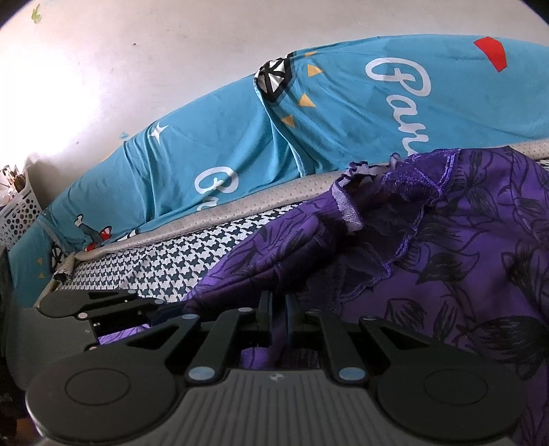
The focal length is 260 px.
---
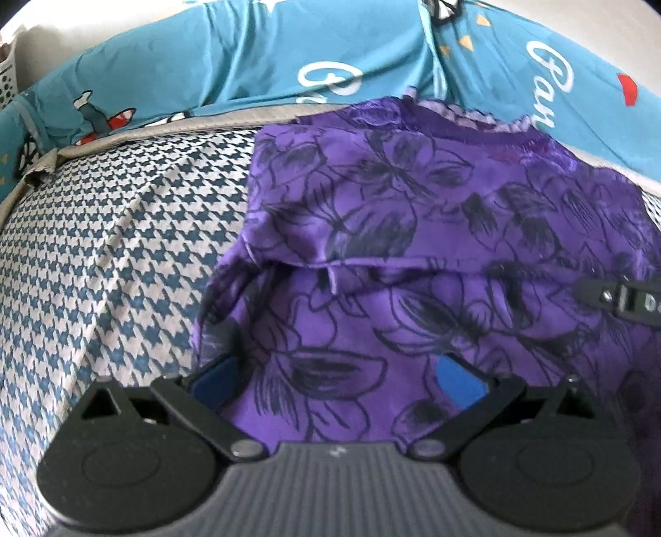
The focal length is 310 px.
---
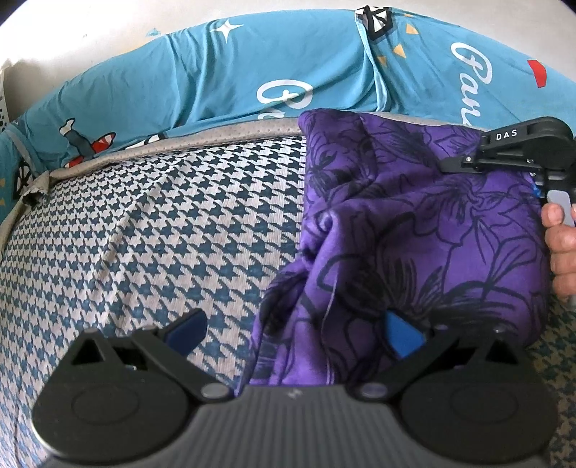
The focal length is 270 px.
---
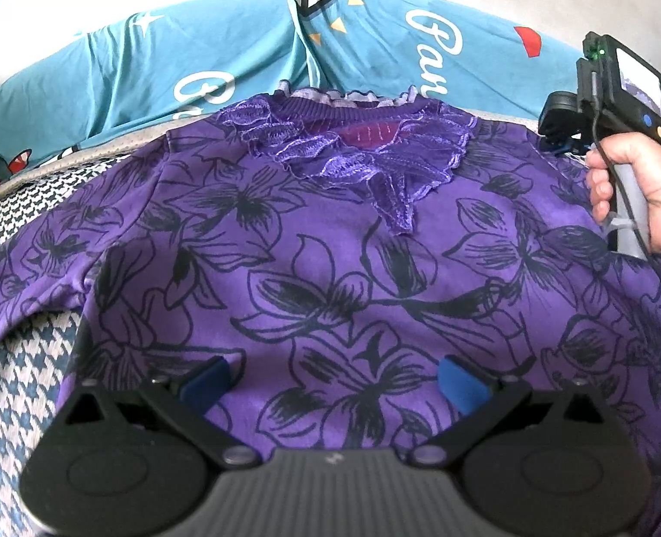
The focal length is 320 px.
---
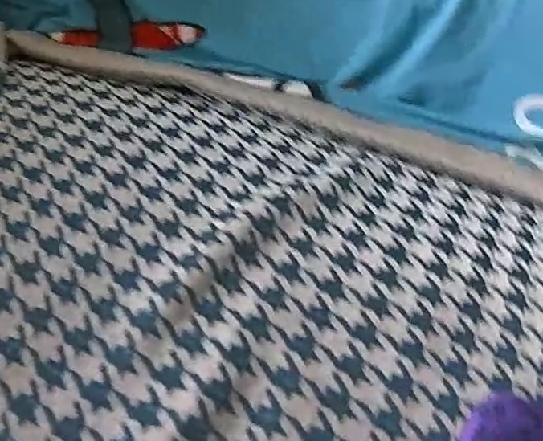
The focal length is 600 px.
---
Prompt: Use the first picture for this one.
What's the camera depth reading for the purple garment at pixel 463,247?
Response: about 16.2 centimetres

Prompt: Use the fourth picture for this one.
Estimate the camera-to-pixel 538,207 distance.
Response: about 22.7 centimetres

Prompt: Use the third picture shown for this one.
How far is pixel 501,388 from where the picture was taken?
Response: about 4.7 centimetres

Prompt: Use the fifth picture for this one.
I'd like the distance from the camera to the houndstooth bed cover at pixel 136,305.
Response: about 28.2 centimetres

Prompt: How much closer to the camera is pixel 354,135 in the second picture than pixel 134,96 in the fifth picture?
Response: 20.7 centimetres

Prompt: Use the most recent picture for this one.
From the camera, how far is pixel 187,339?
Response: about 27.0 centimetres

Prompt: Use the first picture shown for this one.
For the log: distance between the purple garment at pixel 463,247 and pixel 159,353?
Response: about 20.5 centimetres

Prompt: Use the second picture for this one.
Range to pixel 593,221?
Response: about 20.6 centimetres

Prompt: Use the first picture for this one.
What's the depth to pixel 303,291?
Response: about 19.6 centimetres

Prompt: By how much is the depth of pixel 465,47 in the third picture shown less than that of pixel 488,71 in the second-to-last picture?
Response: 9.8 centimetres

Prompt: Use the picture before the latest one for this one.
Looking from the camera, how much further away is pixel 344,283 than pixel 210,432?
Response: about 11.9 centimetres

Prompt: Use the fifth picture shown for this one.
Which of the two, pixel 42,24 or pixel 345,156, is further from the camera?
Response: pixel 42,24

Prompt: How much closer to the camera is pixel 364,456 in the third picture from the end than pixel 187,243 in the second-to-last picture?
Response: 15.9 centimetres

